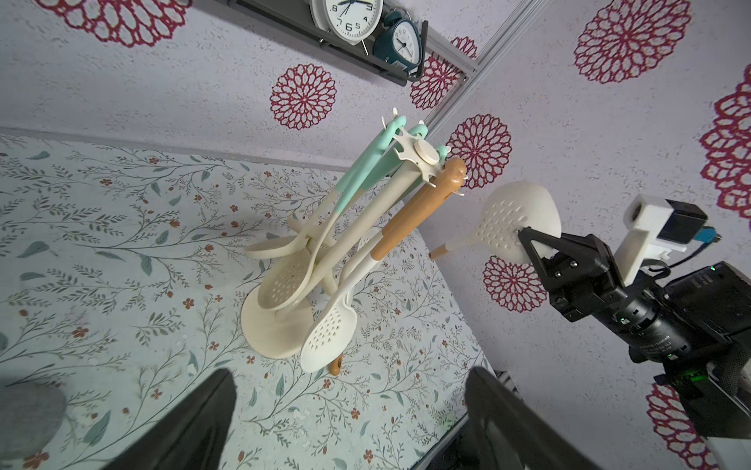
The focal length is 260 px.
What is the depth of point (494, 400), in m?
0.078
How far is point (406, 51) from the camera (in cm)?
51.5
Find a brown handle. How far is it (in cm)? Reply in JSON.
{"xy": [431, 196], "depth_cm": 23.7}
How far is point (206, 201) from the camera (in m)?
0.545
